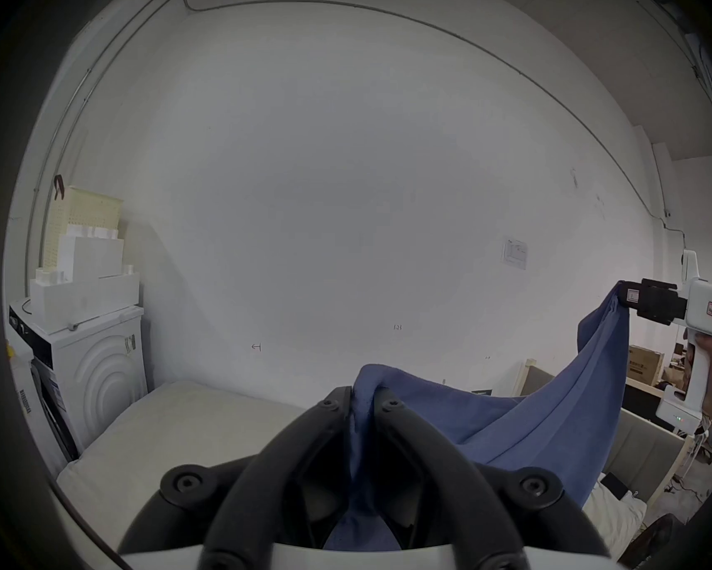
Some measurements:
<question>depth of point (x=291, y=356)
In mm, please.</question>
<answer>The depth is 1048 mm.</answer>
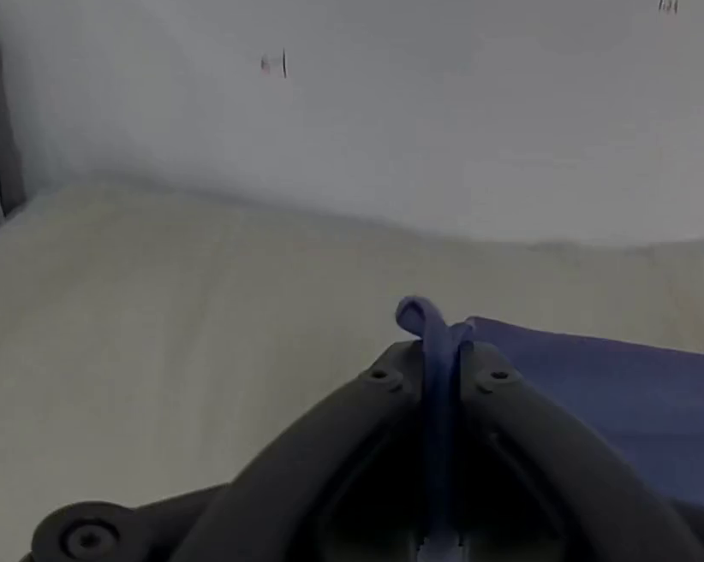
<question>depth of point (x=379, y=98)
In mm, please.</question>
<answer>The depth is 758 mm.</answer>
